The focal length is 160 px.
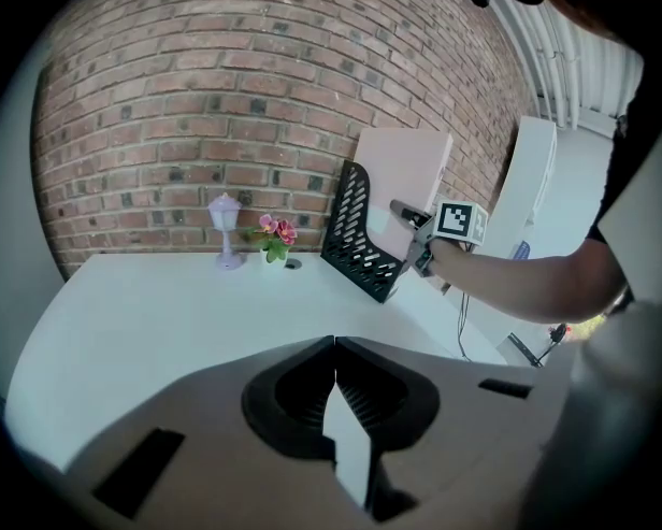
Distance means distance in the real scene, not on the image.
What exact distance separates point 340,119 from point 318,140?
0.281 feet

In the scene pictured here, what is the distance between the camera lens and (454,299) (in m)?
1.15

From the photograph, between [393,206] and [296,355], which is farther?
[393,206]

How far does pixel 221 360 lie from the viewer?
0.694 feet

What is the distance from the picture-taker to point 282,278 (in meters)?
0.41

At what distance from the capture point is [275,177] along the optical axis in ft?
1.27

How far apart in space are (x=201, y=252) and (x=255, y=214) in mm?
206

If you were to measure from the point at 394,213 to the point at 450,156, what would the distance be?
0.55 metres

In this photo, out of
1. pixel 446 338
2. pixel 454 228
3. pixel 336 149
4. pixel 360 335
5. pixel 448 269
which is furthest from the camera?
pixel 336 149

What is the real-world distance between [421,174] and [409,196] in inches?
2.09

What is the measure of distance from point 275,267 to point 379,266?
0.28 metres

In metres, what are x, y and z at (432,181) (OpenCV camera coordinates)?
(0.208, -0.171, 0.277)

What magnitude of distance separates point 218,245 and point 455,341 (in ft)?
2.36

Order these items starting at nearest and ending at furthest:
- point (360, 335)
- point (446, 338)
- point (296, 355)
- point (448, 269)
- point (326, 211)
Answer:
1. point (296, 355)
2. point (448, 269)
3. point (360, 335)
4. point (446, 338)
5. point (326, 211)

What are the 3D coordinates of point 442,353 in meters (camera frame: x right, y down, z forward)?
(0.260, 0.209, 0.312)

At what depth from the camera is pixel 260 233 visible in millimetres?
359

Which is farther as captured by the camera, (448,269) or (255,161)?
(255,161)

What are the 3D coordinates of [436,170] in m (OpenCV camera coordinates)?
(0.215, -0.191, 0.266)

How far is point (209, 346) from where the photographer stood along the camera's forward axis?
0.22 meters

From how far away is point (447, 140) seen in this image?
0.766 ft

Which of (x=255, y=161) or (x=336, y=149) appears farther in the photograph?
(x=336, y=149)

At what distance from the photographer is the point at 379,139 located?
0.34 m

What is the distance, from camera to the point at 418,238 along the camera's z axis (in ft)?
0.94
